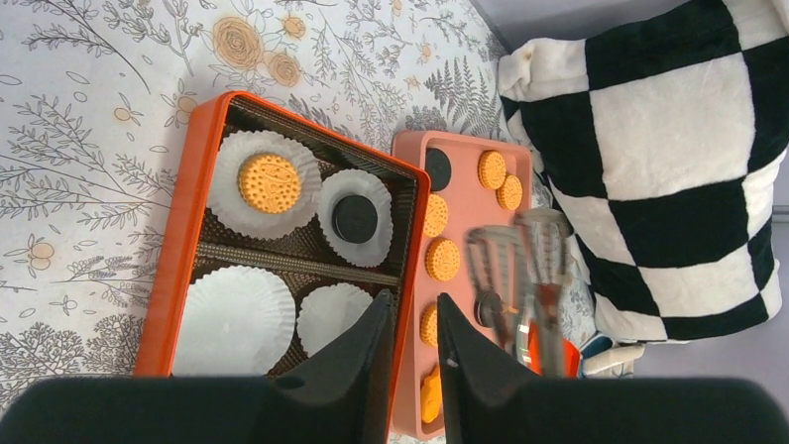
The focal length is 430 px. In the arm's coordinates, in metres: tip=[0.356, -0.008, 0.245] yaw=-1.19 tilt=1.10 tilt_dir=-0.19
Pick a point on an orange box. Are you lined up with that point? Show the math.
Orange box: at (183, 228)
Going straight down, the gripper lands at: (196, 262)
Error right in the picture ≈ -0.013 m
Error up in the picture ≈ 0.024 m
Picture right, in the arm's axes = (cos(yaw), sin(yaw)) = (cos(-1.19), sin(-1.19)) = (0.372, -0.928)
Picture up, in the arm's axes = (-sin(yaw), cos(yaw)) = (0.928, 0.372)
Move = error right × picture right + error up × picture up = -0.013 × (0.372, -0.928) + 0.024 × (0.928, 0.372) = (0.017, 0.021) m
Goal = tip + move = (0.356, -0.008) + (0.017, 0.021) = (0.373, 0.013) m
Distance to move = √(0.017² + 0.021²) = 0.027 m
Lined up (within 0.02 m)? 0.027 ≥ 0.02, so no
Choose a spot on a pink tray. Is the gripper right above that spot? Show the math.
Pink tray: at (466, 213)
Going straight down, the gripper lands at: (196, 262)
Error right in the picture ≈ 0.310 m
Error up in the picture ≈ 0.044 m
Picture right, in the arm's axes = (cos(yaw), sin(yaw)) = (cos(-1.19), sin(-1.19)) = (0.372, -0.928)
Picture up, in the arm's axes = (-sin(yaw), cos(yaw)) = (0.928, 0.372)
Move = error right × picture right + error up × picture up = 0.310 × (0.372, -0.928) + 0.044 × (0.928, 0.372) = (0.156, -0.271) m
Goal = tip + move = (0.356, -0.008) + (0.156, -0.271) = (0.512, -0.279) m
Distance to move = √(0.156² + (-0.271)²) = 0.313 m
Lined up (within 0.02 m)? 0.313 ≥ 0.02, so no
